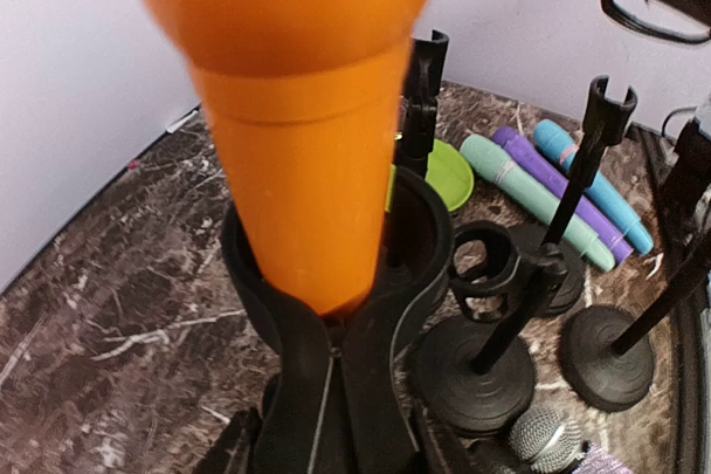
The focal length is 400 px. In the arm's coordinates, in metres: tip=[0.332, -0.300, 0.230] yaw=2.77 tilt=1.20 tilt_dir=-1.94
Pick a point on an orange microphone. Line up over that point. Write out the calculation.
Orange microphone: pixel (291, 22)
Spot straight below the gripper: (336, 427)
Error right in the picture ≈ -0.005 m
Error up in the picture ≈ 0.017 m
Picture right, in the arm's axes = (cos(yaw), sin(yaw)) = (cos(2.77), sin(2.77)) = (-0.932, 0.363)
Picture up, in the arm's axes = (-sin(yaw), cos(yaw)) = (-0.363, -0.932)
Move = error right · picture right + error up · picture up = -0.005 · (-0.932, 0.363) + 0.017 · (-0.363, -0.932) = (-0.002, -0.018) m
Goal = tip + move = (0.332, -0.300) + (-0.002, -0.018) = (0.330, -0.318) m
Length of the move = √((-0.002)² + (-0.018)²) = 0.018 m
Lined up to begin with (within 0.02 m)? 0.018 < 0.02, so yes
